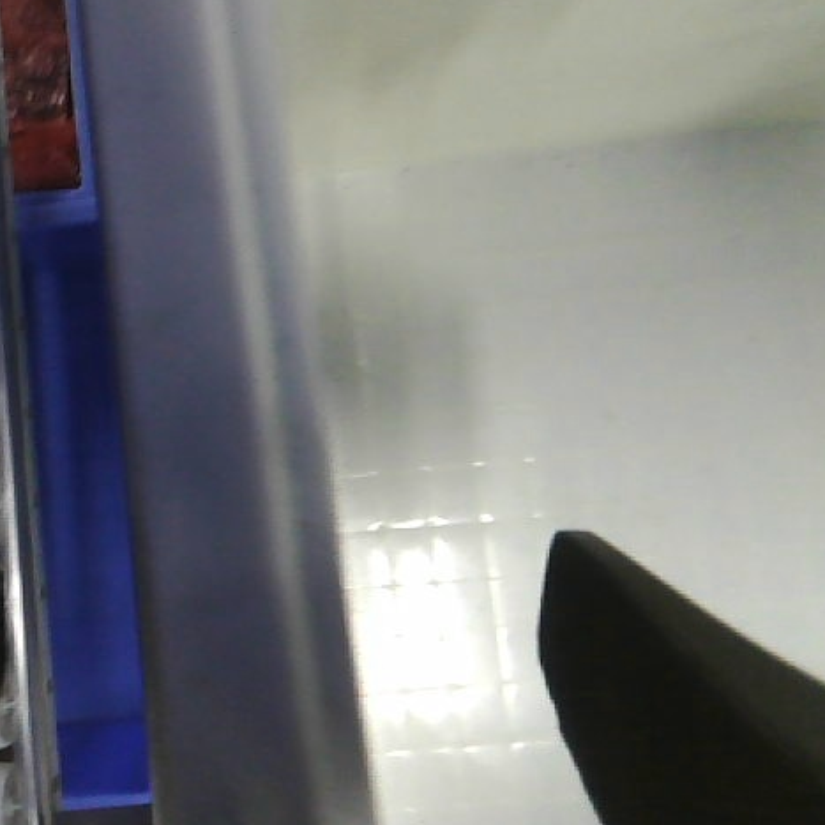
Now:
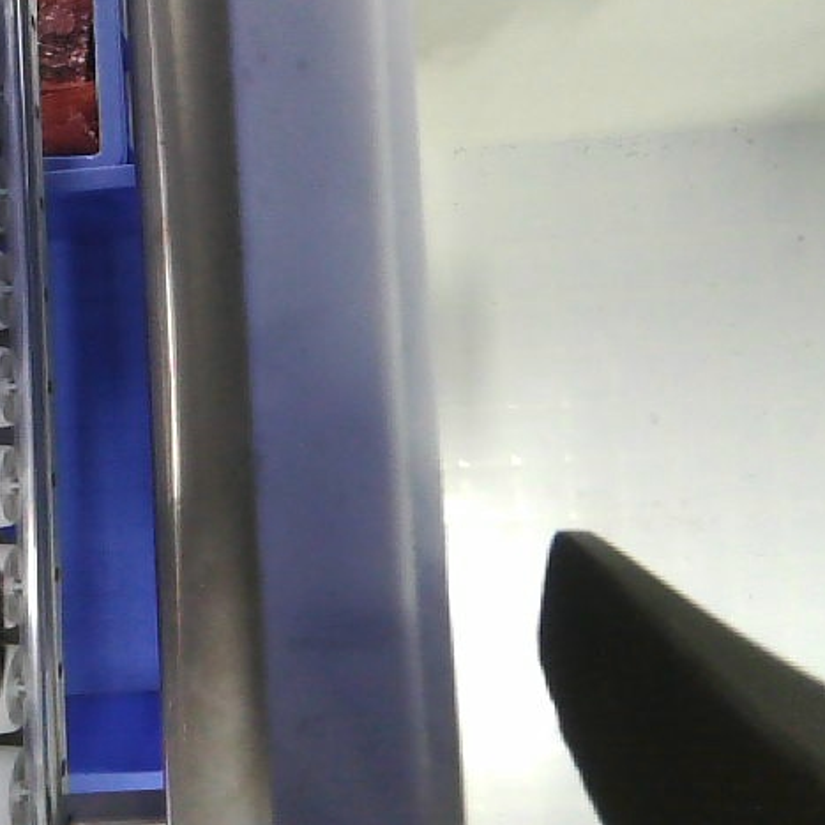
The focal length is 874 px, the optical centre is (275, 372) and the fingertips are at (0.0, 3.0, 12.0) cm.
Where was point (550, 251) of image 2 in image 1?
[500, 261]
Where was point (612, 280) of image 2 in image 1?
[562, 286]
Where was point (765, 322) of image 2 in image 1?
[709, 321]
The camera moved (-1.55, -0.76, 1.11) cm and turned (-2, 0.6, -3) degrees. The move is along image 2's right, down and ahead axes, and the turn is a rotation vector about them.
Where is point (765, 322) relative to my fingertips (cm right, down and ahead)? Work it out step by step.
In image 1: (709, 321)
Lens distortion: small
Corrected for the turn = (709, 321) rotated by (2, -0.6, 3) degrees = (701, 313)
Disparity in x = 701 - 765 = -64 px
Pixels from centre = 701 - 275 = 426 px
Depth = (focal length * move right - pixels from centre * move ahead) / disparity = (874 * (-1.55) - 426 * 1.11) / (-64) = (-1354.7 - 472.86) / (-64) = -1827.56 / (-64) = 28.6 cm
Right of the camera ≈ 15.8 cm
Down from the camera ≈ -1.6 cm
Offset = (right, down, depth) - fingertips = (15.8, -1.6, 28.6) - (0.0, 3.0, 12.0) = (15.8, -4.6, 16.6) cm
Between the fingers? no
